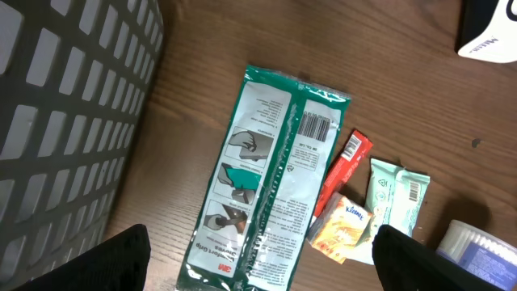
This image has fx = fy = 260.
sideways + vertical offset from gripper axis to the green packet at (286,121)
right: 3.2 centimetres; down: 4.5 centimetres

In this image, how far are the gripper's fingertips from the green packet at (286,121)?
24.1 centimetres

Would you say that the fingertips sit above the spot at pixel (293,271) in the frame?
yes

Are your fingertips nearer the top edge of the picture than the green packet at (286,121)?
no

